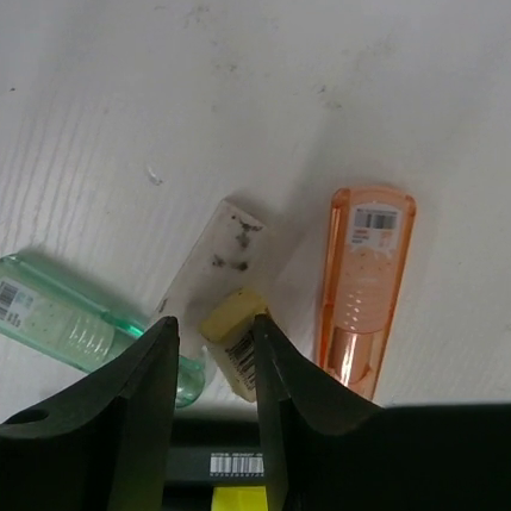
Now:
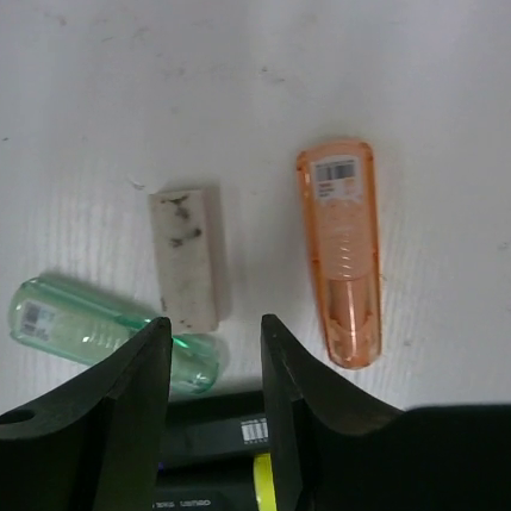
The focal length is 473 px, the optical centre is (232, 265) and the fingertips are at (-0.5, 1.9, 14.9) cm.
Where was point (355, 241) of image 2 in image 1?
[375, 295]
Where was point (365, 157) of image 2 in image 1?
[407, 212]
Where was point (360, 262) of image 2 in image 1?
[373, 317]
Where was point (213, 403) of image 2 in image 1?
[185, 425]
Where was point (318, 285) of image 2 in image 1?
[325, 329]
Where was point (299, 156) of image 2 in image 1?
[339, 192]
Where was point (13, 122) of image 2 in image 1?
[25, 70]
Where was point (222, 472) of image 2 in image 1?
[179, 498]
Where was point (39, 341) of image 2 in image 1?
[8, 326]
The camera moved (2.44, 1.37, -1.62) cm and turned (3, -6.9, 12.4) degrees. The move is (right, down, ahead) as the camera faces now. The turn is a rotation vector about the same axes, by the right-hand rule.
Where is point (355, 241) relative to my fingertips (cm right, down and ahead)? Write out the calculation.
Same point in image 1: (375, 295)
Lens distortion: small
Without the rotation = (375, 295) rotated by (-3, 6.9, -12.4) degrees = (446, 282)
Parallax in x = 446 - 355 = 91 px
Pixels from centre = 446 - 232 = 214 px
Depth = (focal length · move right - pixels from centre · move ahead) / parallax = (473 · 2.44 - 214 · (-1.62)) / 91 = (1154.12 - (-346.68)) / 91 = 1500.8 / 91 = 16.5 cm
Right of the camera = (x - centre x) · depth / focal length = (355 - 232) · 16.5 / 473 = 4.3 cm
Down from the camera = (y - centre y) · depth / focal length = (241 - 265) · 16.5 / 473 = -0.8 cm
Offset = (right, down, depth) - fingertips = (4.3, -0.8, 16.5) - (-0.5, 1.9, 14.9) = (4.8, -2.7, 1.6) cm
Is that point where the fingertips would close? no
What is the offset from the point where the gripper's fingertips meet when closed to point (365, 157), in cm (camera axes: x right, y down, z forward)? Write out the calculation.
Same point in image 1: (407, 212)
Lens distortion: small
Without the rotation = (407, 212) rotated by (-3, 6.9, -12.4) degrees = (459, 190)
Parallax in x = 459 - 365 = 94 px
Pixels from centre = 459 - 232 = 227 px
Depth = (focal length · move right - pixels from centre · move ahead) / parallax = (473 · 2.44 - 227 · (-1.62)) / 94 = (1154.12 - (-367.74)) / 94 = 1521.86 / 94 = 16.2 cm
Right of the camera = (x - centre x) · depth / focal length = (365 - 232) · 16.2 / 473 = 4.6 cm
Down from the camera = (y - centre y) · depth / focal length = (157 - 265) · 16.2 / 473 = -3.7 cm
Offset = (right, down, depth) - fingertips = (4.6, -3.7, 16.2) - (-0.5, 1.9, 14.9) = (5.1, -5.6, 1.3) cm
Is that point where the fingertips would close? no
